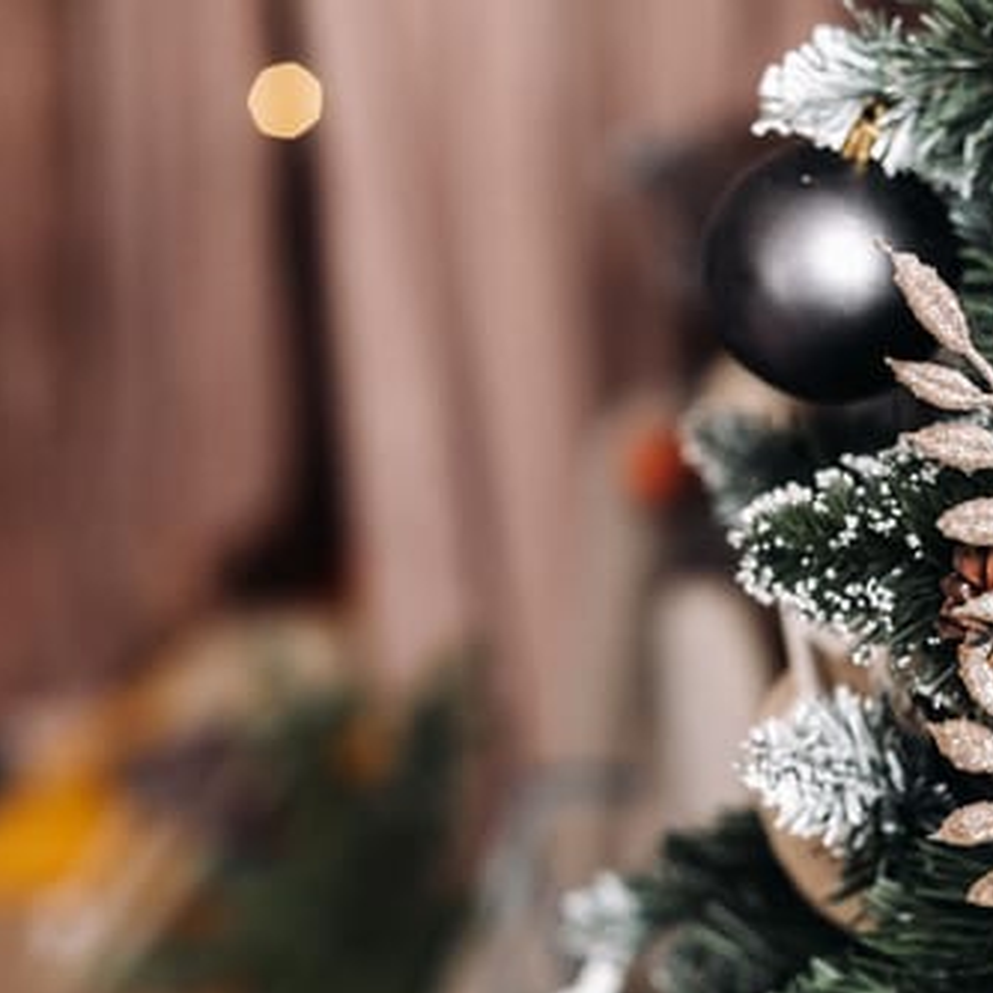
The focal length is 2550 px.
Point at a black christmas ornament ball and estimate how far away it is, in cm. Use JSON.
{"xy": [821, 272], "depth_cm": 76.7}
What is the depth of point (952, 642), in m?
0.736
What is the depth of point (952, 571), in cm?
73.5
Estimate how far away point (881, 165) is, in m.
0.780
